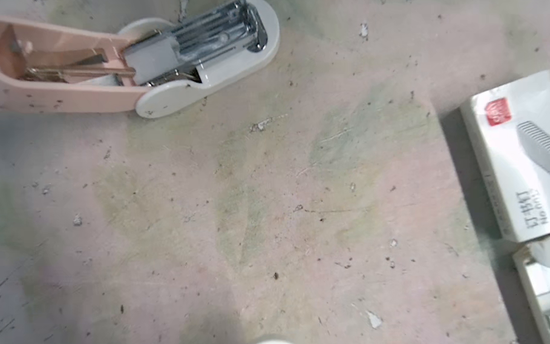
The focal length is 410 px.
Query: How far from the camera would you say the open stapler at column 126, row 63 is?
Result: 5.8 inches.
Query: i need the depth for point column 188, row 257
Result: 6.8 inches.
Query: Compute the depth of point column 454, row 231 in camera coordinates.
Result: 6.7 inches.
